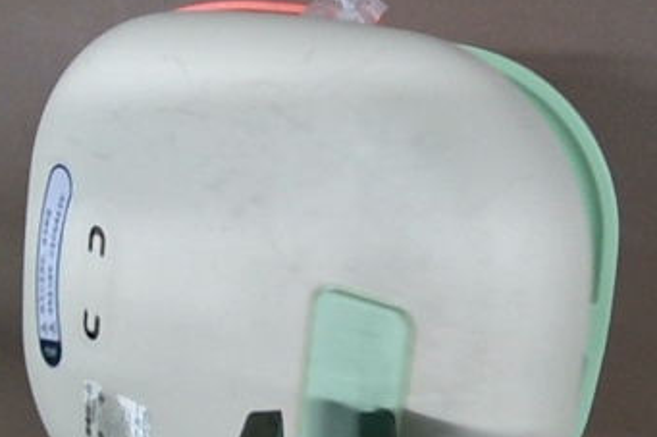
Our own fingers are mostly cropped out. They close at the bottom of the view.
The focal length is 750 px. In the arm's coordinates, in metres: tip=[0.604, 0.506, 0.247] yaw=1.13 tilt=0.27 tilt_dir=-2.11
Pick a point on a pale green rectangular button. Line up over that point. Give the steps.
Pale green rectangular button: pixel (359, 380)
Going straight down, the gripper lands at: (338, 417)
Offset right in the image ≈ 0.005 m
Offset up in the image ≈ 0.008 m
Image right, in the arm's axes = (cos(yaw), sin(yaw)) = (cos(1.13), sin(1.13)) = (0.427, 0.904)
Image up, in the arm's axes = (-sin(yaw), cos(yaw)) = (-0.904, 0.427)
Move = offset right * image right + offset up * image up = 0.005 * (0.427, 0.904) + 0.008 * (-0.904, 0.427) = (-0.005, 0.008) m
Goal = tip + move = (0.604, 0.506) + (-0.005, 0.008) = (0.599, 0.514) m
Distance to move = sqrt((-0.005)^2 + 0.008^2) = 0.009 m
Lined up already (within 0.02 m)? 0.009 < 0.02, so yes
